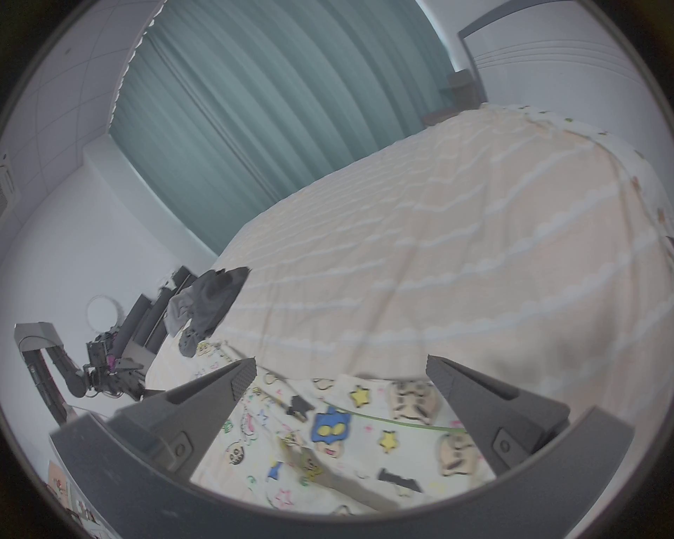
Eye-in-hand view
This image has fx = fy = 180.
Estimate the true distance between point x=366, y=242 and point x=358, y=429. In centimetres, please. Digits only.

31.9

I want to know how far point x=210, y=126 is from the camera. In centimetres, please. Digits only.

112.6

Guess how far point x=183, y=195 is from the lens. In centimetres, please. Digits only.

173.4

distance from point x=372, y=185 to point x=196, y=347, in centimetres? Digits only.

79.8

Which of these two is further from the camera: point x=471, y=347, point x=196, y=347?

point x=196, y=347

